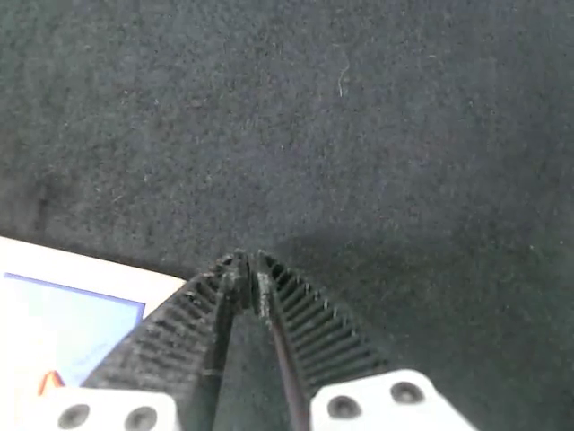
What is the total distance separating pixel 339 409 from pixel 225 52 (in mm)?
124

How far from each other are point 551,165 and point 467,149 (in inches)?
1.28

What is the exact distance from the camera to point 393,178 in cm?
14.9

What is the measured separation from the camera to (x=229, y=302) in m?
0.111

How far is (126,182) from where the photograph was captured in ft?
0.472

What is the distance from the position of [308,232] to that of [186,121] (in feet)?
0.195

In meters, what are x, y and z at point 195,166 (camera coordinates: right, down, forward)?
(-0.031, -0.015, 0.146)

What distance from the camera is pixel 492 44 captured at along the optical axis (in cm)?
15.6

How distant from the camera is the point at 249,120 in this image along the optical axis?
0.148 metres

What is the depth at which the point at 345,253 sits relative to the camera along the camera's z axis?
14.6cm

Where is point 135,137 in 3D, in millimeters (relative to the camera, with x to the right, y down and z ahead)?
(-52, -25, 145)

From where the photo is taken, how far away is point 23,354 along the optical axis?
0.446ft

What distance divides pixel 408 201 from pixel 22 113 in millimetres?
141

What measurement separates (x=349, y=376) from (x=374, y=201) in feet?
0.252

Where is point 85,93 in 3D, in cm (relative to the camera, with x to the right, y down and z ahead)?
(-7.0, -4.1, 14.6)

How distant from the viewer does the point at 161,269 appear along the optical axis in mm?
142

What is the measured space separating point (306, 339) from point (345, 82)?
0.098 metres

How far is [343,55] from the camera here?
152 mm
